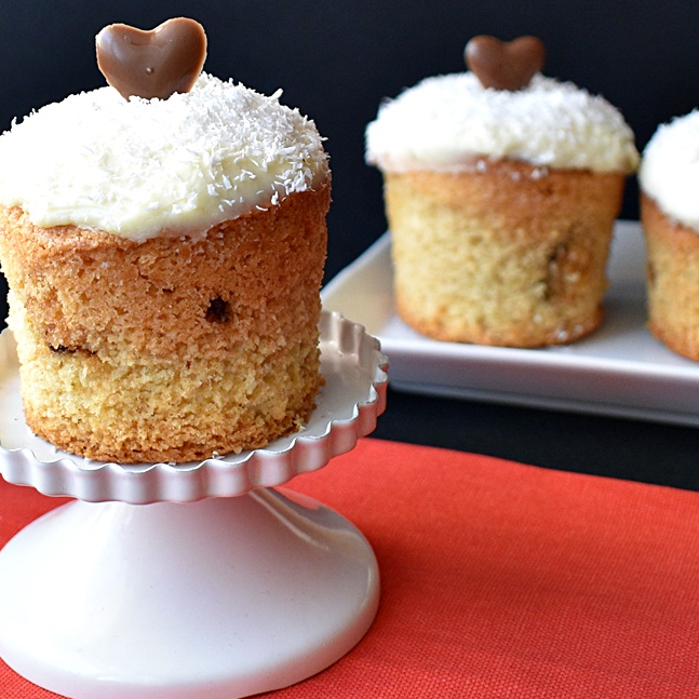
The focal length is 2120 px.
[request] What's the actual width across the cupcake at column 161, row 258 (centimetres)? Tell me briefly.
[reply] The breadth of the cupcake at column 161, row 258 is about 7.2 centimetres.
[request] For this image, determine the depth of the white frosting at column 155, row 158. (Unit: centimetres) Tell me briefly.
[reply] The range from the camera to the white frosting at column 155, row 158 is 46.6 centimetres.
